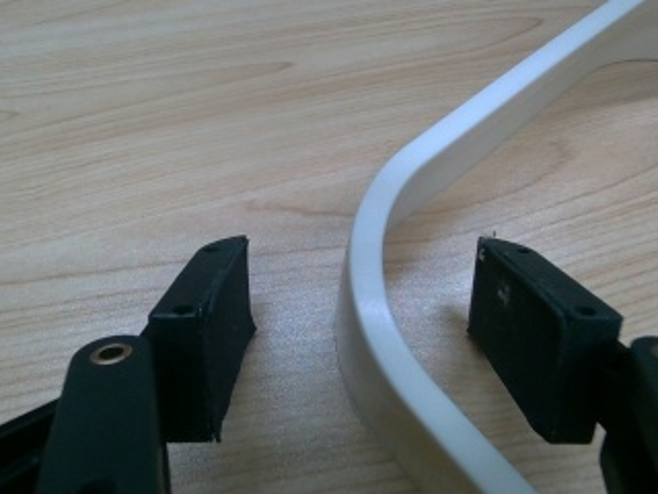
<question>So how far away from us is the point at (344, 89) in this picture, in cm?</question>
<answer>15.0 cm.</answer>
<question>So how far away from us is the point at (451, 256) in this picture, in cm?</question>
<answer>11.9 cm.</answer>
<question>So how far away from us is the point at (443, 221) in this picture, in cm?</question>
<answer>12.4 cm.</answer>
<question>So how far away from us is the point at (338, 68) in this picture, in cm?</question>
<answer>15.6 cm.</answer>
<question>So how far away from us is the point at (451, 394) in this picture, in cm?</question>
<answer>10.1 cm.</answer>
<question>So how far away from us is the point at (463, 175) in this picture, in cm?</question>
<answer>13.2 cm.</answer>
